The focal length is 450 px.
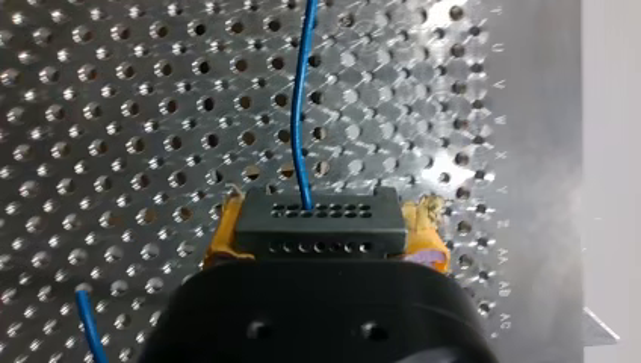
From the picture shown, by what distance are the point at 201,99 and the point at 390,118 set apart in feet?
0.368

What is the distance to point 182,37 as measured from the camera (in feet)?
0.856

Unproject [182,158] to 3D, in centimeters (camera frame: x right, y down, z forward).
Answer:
(-8.3, -2.1, 26.9)

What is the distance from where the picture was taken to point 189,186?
271mm

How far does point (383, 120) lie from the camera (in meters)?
0.272

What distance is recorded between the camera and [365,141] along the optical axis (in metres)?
0.273

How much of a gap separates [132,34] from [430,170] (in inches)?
7.50

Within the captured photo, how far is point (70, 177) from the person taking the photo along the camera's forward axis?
0.845 feet

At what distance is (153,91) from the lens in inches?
10.42

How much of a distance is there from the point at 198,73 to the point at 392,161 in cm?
12.5

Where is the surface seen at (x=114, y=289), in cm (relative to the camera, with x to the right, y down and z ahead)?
(-12.1, 5.5, 26.5)

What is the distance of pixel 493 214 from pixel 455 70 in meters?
0.090

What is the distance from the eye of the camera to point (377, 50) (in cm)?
26.7

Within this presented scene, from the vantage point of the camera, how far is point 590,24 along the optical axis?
28.0 centimetres

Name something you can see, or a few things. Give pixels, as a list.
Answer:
- black connector (318,214)
- blue cable (301,97)
